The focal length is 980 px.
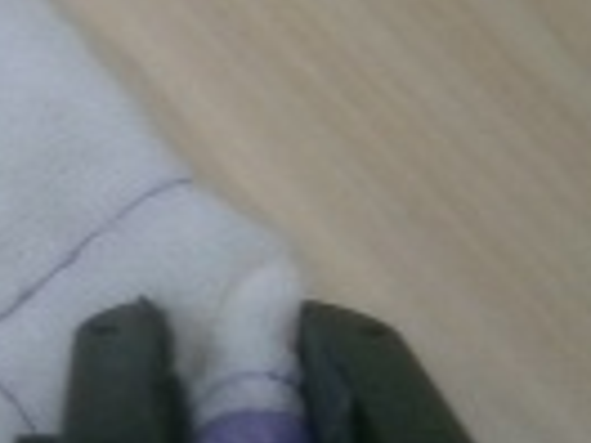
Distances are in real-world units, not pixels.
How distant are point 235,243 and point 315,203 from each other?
27 mm

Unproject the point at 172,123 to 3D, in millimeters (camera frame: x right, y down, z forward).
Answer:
(-17, -13, 131)

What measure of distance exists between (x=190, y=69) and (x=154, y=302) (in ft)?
0.15

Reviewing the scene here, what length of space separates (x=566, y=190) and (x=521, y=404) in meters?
0.03

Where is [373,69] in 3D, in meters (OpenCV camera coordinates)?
(0.010, -0.020, 0.137)

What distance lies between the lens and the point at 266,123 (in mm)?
132

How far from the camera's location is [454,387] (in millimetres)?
118

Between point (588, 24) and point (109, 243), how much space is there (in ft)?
0.25

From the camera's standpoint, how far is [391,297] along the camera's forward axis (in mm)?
123

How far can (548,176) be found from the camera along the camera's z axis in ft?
0.43

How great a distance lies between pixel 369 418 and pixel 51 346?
0.04 meters

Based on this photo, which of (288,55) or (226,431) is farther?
(288,55)

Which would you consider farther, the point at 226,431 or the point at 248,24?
the point at 248,24

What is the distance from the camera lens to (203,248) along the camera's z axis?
0.10 meters

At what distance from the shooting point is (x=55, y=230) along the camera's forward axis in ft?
0.35

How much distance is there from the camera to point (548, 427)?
0.384 feet

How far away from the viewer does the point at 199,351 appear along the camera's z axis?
0.10 m

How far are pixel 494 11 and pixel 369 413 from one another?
80mm

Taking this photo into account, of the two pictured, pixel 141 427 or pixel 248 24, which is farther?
pixel 248 24

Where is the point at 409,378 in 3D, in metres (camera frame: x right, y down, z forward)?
(0.010, 0.014, 0.085)

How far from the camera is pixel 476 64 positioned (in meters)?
0.14
